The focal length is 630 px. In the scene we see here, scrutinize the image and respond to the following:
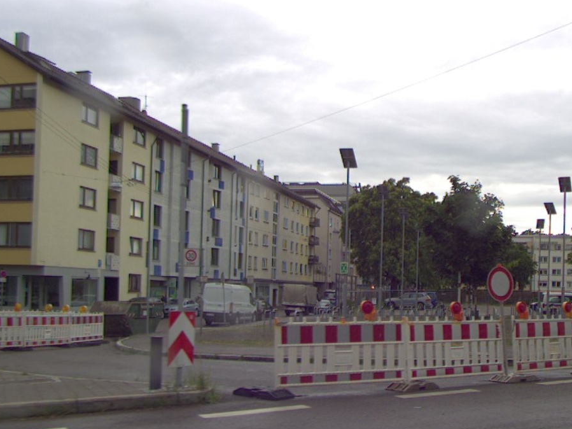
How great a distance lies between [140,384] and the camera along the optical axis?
28.9ft

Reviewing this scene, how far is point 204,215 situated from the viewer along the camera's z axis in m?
58.6

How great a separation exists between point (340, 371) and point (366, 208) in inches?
2662

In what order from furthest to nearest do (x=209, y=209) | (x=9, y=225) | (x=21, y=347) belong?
1. (x=209, y=209)
2. (x=9, y=225)
3. (x=21, y=347)

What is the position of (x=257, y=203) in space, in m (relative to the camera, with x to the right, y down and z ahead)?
(-3.26, -1.06, 74.96)

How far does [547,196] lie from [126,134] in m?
30.7

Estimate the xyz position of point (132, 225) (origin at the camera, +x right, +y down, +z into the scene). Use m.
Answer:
(-11.77, 0.92, 49.58)

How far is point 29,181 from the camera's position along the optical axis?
39.8 m

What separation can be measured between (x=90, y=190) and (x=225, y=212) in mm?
19895

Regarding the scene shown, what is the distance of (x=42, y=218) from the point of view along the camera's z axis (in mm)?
40023

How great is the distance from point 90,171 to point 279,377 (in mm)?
38487

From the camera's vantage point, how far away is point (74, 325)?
2210cm

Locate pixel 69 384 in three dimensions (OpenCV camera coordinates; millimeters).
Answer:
(-3070, 2339, 8989)

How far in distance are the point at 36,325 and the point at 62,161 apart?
77.8ft

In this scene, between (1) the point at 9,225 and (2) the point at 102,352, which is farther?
(1) the point at 9,225

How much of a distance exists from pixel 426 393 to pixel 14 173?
36472mm

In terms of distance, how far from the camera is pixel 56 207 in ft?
136

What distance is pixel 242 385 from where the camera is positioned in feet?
30.0

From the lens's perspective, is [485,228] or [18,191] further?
[18,191]

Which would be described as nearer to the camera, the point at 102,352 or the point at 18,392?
the point at 18,392

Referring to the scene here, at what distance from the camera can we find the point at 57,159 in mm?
41630

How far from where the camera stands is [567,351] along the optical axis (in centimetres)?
1135

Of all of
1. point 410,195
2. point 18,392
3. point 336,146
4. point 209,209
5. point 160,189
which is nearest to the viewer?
point 18,392
